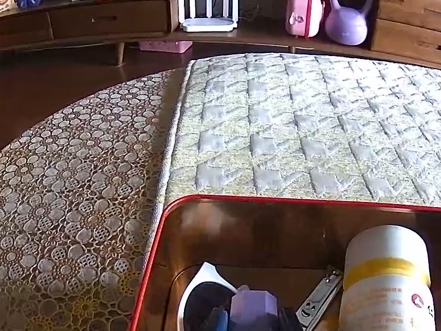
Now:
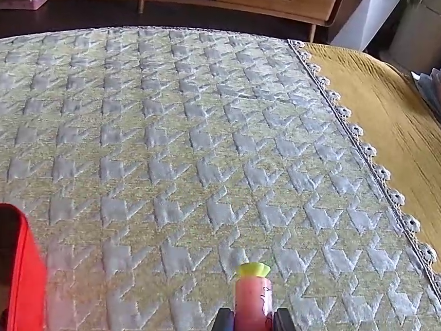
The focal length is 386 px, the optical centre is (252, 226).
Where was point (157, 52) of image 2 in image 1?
[430, 88]
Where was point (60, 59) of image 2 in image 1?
[347, 82]
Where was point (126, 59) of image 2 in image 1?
[409, 91]
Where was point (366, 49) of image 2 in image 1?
out of view
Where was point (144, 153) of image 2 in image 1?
out of view
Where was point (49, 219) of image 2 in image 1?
out of view
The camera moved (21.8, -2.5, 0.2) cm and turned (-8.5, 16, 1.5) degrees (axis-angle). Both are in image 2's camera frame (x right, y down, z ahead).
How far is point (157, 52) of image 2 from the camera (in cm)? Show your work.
Same point in image 1: (430, 88)
Lens distortion: too large to triangulate
Depth by eye ≈ 44.2 cm
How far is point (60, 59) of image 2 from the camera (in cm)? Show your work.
Same point in image 1: (347, 82)
Lens distortion: too large to triangulate
Depth by eye ≈ 38.8 cm
